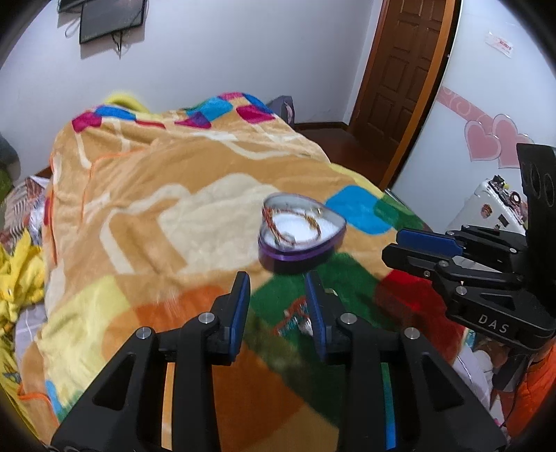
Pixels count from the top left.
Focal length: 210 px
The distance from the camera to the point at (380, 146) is 70 inches.
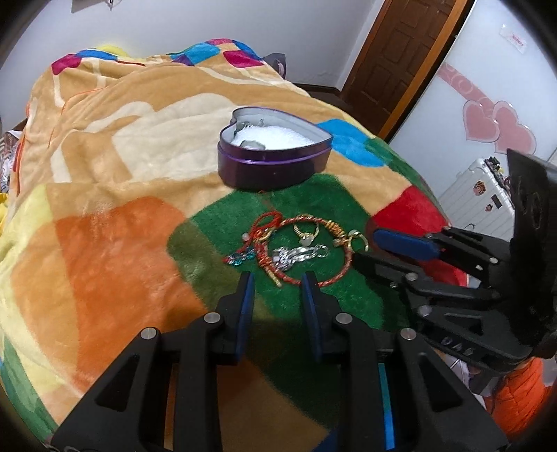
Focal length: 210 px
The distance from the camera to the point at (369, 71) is 58 inches.
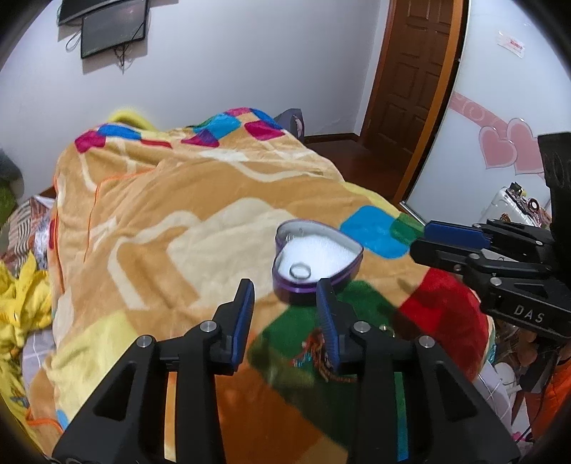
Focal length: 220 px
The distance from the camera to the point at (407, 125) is 60 inches.
